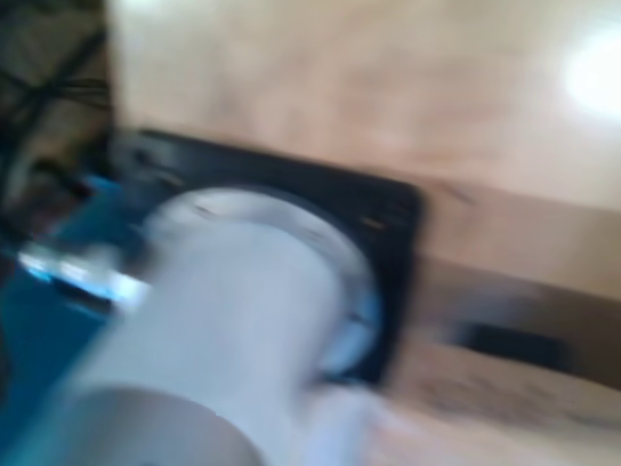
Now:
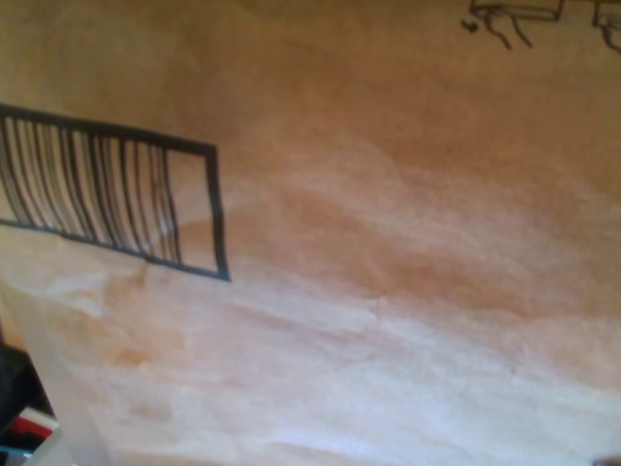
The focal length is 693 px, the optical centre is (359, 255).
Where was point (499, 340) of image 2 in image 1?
out of view
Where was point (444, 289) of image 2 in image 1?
out of view
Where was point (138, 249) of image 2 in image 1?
out of view
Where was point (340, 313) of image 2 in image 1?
out of view
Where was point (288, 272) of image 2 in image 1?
out of view
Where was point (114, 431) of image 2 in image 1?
out of view
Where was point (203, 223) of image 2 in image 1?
out of view
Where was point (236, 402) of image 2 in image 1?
out of view
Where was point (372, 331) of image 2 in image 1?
out of view
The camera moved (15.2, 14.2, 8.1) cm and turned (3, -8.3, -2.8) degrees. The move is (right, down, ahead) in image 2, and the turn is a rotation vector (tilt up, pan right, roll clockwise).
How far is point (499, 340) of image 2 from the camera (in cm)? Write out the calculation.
Same point in image 1: out of view, so can't triangulate
Depth ~ 16.8 cm
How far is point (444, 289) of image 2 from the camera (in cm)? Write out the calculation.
Same point in image 1: out of view, so can't triangulate
Depth ~ 16.3 cm
